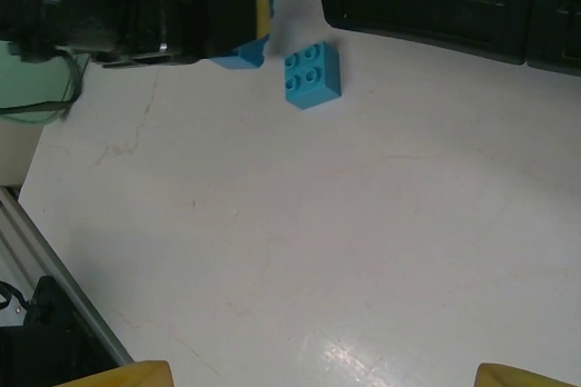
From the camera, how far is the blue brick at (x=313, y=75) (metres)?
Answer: 0.275 metres
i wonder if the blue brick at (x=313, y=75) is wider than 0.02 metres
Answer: yes
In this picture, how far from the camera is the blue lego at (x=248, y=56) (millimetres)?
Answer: 286 millimetres
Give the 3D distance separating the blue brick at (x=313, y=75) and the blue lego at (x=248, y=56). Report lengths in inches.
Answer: 1.8 inches
